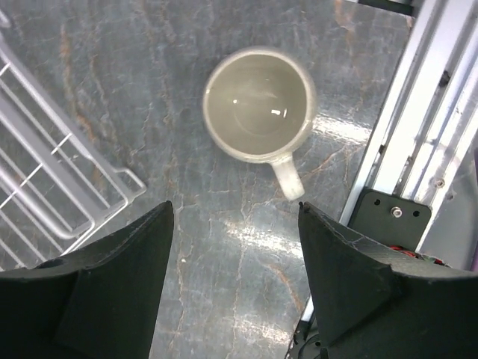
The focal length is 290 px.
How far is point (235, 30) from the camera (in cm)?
28.2
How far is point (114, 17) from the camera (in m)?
0.29
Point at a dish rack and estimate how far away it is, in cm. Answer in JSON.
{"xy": [47, 166], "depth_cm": 21.6}
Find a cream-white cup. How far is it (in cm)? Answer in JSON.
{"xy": [259, 93], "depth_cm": 29.0}
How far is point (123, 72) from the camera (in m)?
0.30
